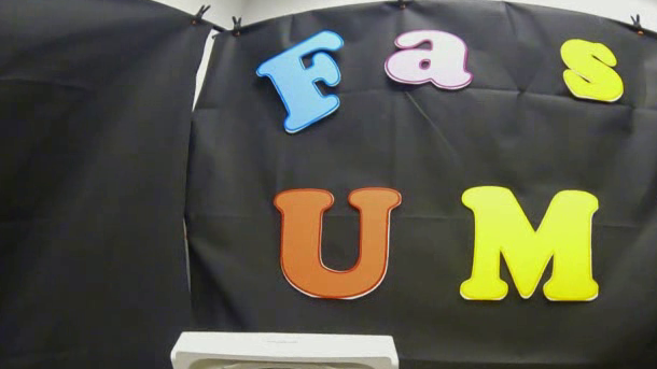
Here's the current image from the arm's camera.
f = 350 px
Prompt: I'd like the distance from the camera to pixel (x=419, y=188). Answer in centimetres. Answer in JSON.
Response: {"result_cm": 78.0}

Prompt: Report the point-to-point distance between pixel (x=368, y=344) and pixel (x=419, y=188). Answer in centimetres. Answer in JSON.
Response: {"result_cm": 55.6}

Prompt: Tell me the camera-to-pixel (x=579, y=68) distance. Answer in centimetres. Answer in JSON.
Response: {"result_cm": 68.4}

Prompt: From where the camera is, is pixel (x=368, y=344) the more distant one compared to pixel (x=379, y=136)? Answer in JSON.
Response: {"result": false}

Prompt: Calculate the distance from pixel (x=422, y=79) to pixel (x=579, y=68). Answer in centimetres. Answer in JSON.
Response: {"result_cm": 42.8}

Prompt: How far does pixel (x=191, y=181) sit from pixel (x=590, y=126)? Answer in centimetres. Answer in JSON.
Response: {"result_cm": 105.4}

